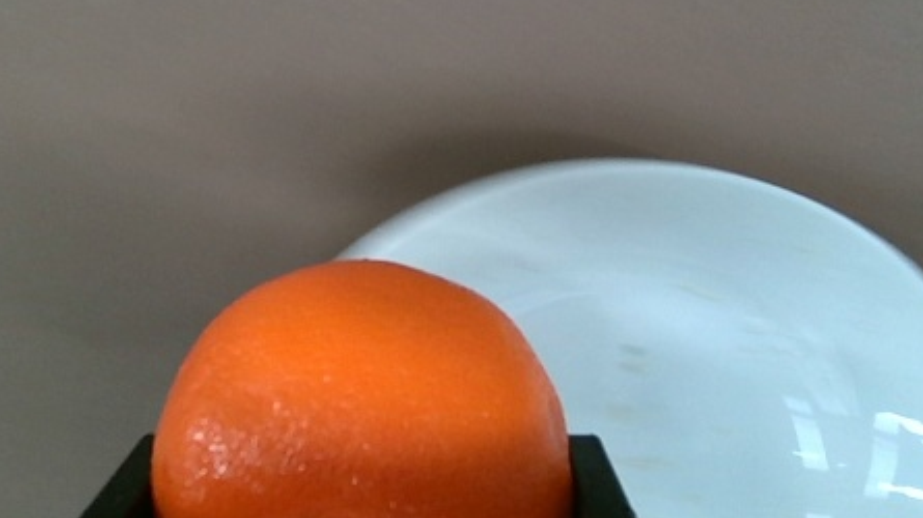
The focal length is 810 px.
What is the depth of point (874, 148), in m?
0.239
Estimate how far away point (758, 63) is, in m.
0.235
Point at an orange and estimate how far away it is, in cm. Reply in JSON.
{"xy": [361, 473], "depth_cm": 11.5}
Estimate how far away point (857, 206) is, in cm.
24.5
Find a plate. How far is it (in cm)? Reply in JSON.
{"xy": [785, 390], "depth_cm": 25.5}
